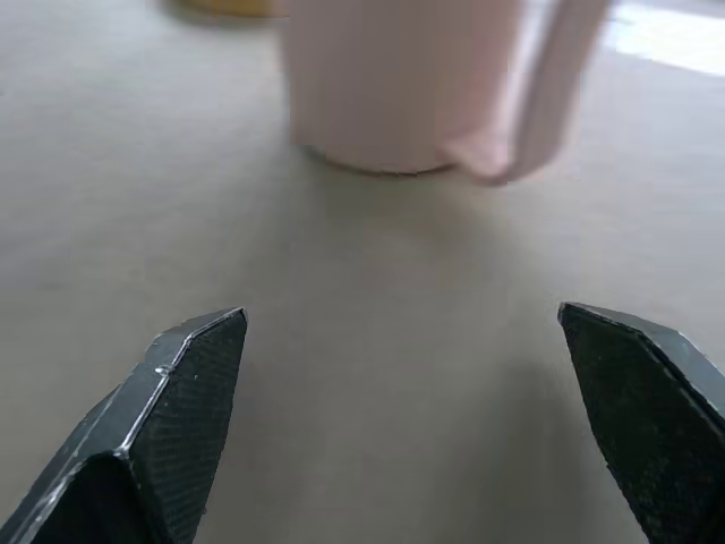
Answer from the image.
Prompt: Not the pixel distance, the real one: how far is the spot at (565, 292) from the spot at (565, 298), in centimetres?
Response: 0.2 cm

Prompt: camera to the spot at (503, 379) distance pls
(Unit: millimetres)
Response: 100 mm

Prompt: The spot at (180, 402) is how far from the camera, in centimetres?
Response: 6.8 cm

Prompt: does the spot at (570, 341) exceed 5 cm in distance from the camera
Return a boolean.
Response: true

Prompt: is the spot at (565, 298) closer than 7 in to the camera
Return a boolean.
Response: true

